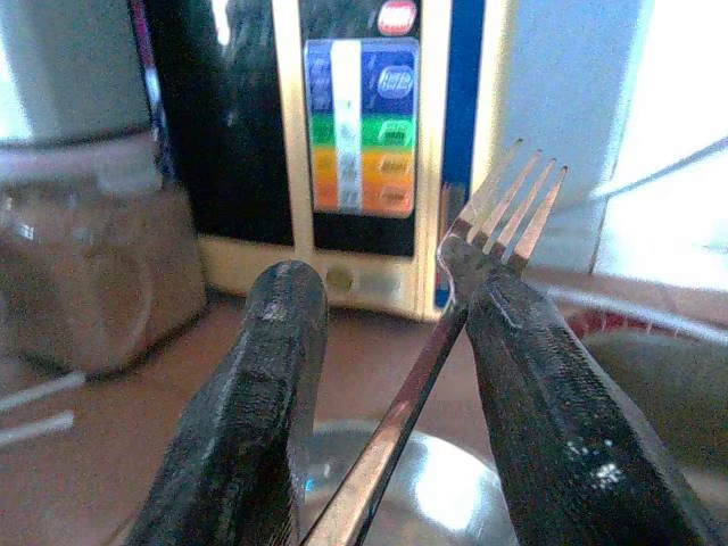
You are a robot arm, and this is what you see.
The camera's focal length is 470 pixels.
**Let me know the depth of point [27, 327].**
0.284 meters

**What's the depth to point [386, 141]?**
0.281 meters

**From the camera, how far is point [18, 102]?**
0.250 meters

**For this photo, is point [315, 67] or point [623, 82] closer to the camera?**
Point [315, 67]

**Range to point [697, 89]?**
0.364 meters

